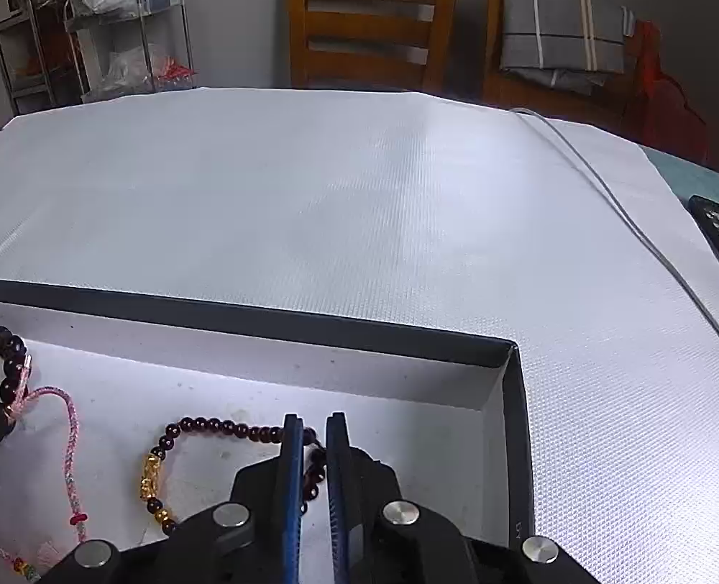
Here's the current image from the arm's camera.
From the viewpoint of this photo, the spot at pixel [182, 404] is 163 mm away.
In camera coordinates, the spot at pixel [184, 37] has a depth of 987 mm.
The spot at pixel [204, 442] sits 152 mm from the camera.
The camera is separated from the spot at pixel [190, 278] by 221 mm.
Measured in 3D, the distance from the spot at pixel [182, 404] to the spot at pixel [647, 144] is 1041 mm.
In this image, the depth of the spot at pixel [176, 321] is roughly 158 mm.
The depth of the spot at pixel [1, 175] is 325 mm.
